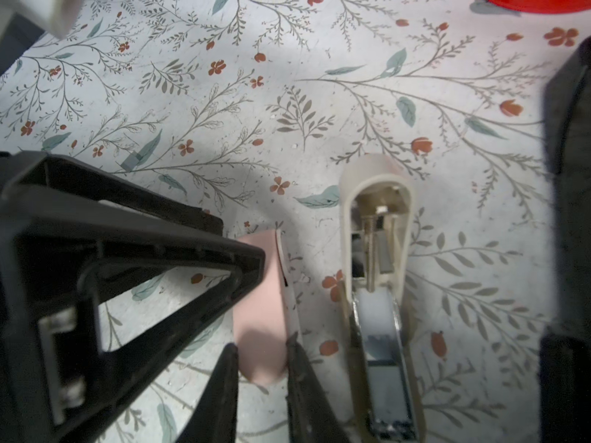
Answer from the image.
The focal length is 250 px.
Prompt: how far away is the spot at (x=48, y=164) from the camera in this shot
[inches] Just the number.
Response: 3.3

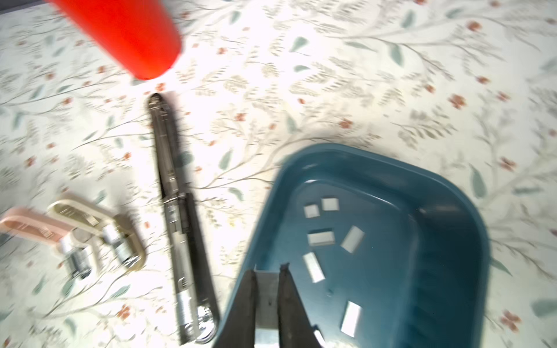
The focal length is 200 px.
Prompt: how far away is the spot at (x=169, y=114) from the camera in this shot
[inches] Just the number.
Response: 10.5

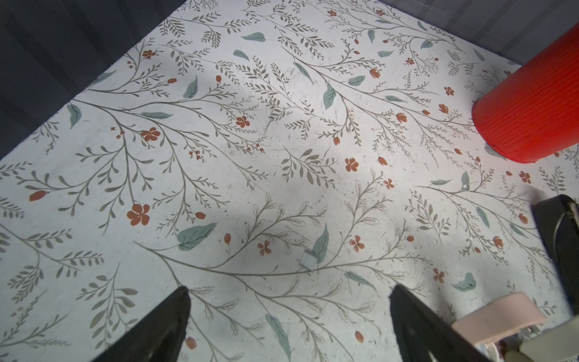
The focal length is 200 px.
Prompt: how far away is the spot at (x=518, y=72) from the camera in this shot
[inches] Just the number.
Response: 9.7

